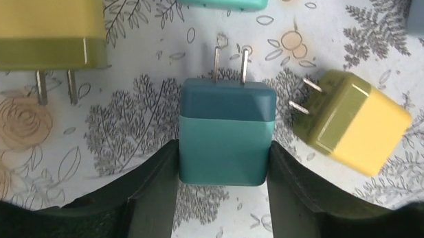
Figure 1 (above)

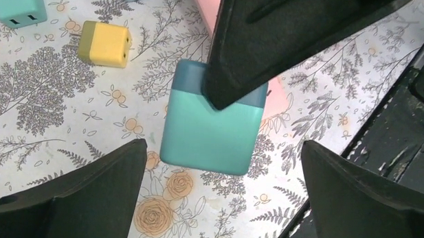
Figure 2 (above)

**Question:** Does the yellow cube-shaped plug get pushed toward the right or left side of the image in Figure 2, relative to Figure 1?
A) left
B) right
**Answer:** A

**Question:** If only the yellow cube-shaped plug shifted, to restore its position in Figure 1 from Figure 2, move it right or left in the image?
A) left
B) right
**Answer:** B

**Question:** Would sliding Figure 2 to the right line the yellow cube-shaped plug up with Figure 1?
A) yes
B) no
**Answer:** A

